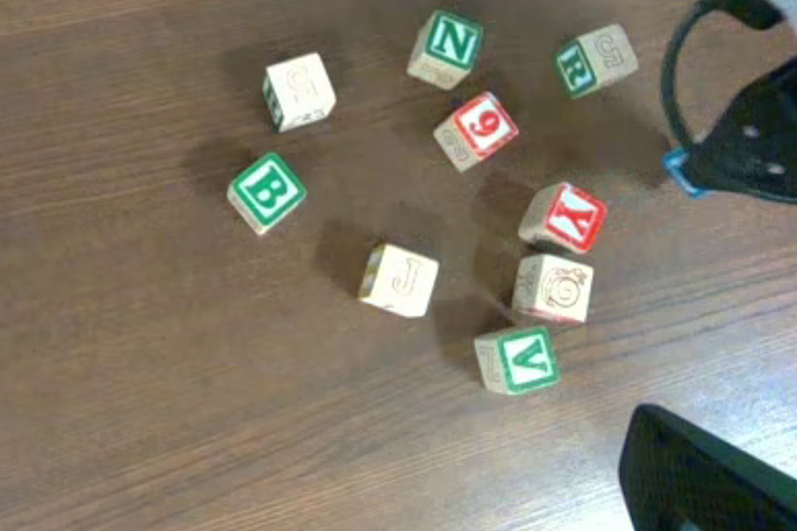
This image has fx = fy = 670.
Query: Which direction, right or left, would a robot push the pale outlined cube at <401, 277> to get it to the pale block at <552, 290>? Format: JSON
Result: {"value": "right"}
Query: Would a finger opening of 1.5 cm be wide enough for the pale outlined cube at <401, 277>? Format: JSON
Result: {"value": false}
